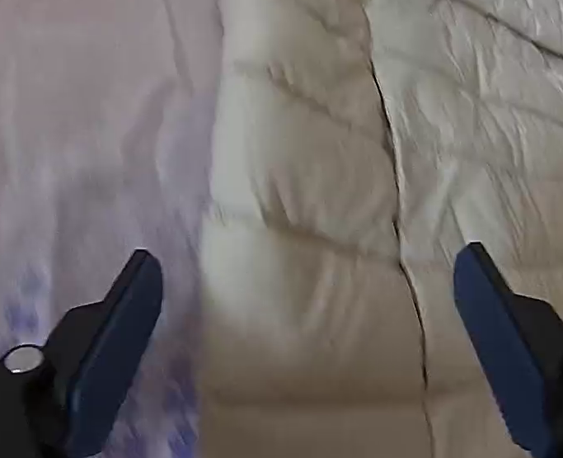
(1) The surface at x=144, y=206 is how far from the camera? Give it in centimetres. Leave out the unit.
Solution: 14.3
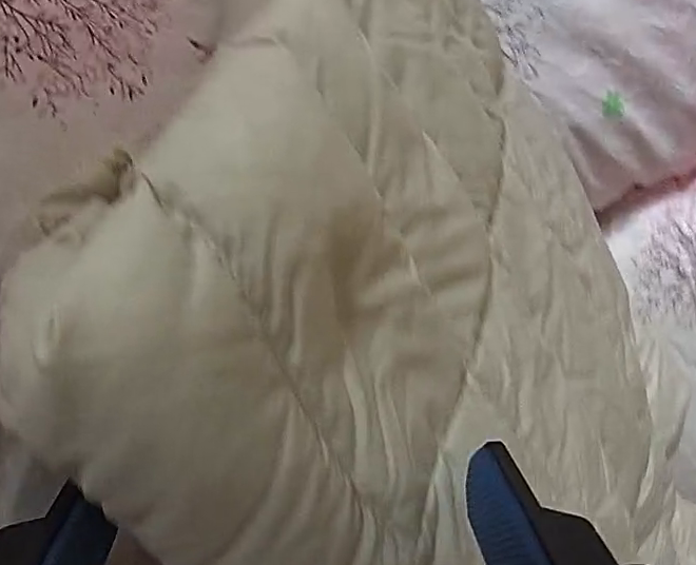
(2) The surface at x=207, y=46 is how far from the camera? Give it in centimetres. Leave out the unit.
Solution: 21.4
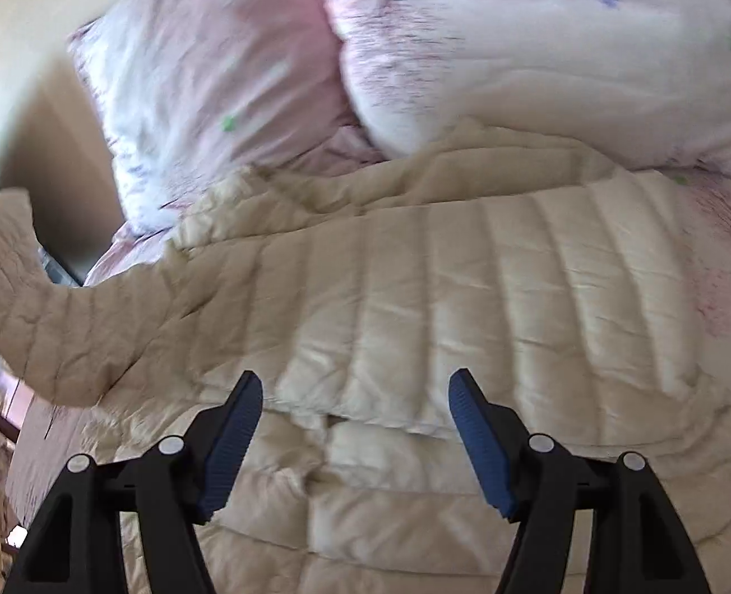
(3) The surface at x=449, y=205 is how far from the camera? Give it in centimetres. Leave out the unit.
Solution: 26.4
